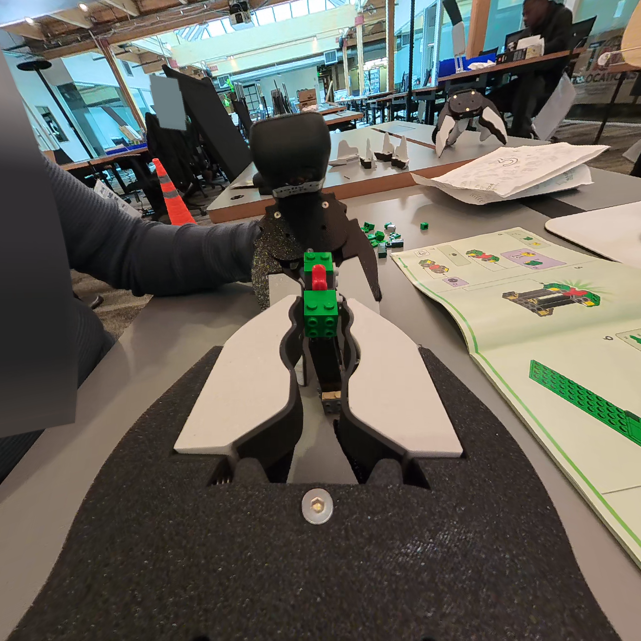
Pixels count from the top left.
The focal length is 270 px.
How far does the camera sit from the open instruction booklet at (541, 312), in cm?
21.6 cm or so.
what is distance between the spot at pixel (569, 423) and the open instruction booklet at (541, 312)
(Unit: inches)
~3.7 in
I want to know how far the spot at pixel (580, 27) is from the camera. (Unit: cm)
The camera is 238.8 cm from the spot at pixel (580, 27).
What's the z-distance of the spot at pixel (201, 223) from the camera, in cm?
267.2 cm, roughly.
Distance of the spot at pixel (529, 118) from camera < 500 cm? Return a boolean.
true
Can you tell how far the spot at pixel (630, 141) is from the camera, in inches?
About 109.8 in.
